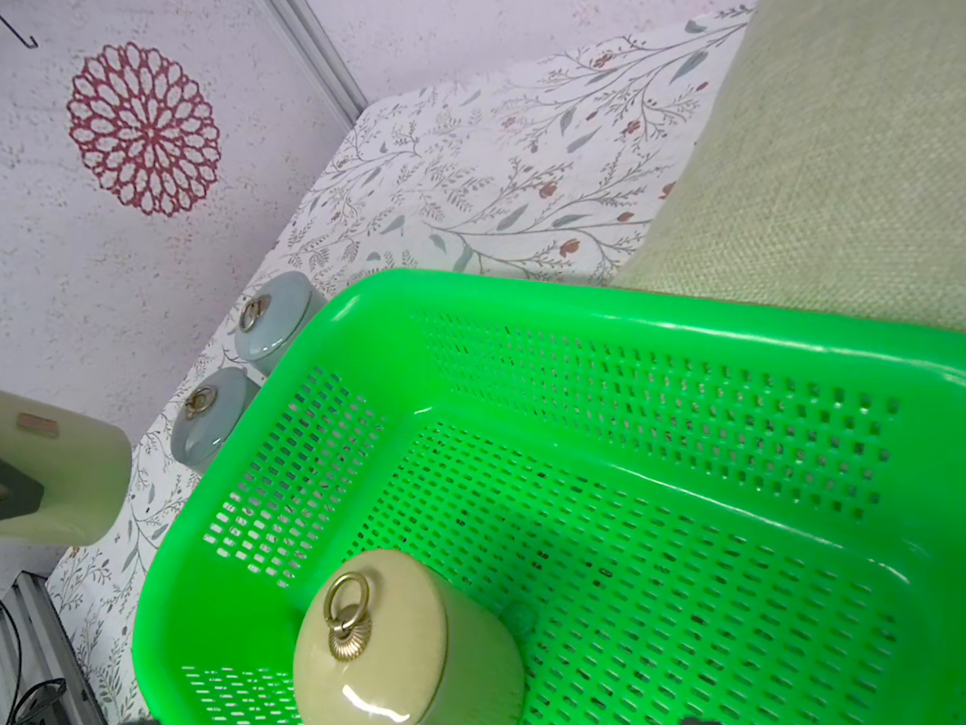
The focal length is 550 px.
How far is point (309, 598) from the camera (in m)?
0.383
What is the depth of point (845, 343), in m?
0.178
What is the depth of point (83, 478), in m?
0.314
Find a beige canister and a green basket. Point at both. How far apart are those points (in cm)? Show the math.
Beige canister: at (406, 656), depth ≈ 21.5 cm
Green basket: at (851, 538), depth ≈ 23.0 cm
Gap across the image ≈ 19.2 cm
Depth gap = 23.0 − 21.5 = 1.5 cm
Total distance = √(gap across the image² + depth gap²) = √(19.2² + 1.5²) = 19.3 cm
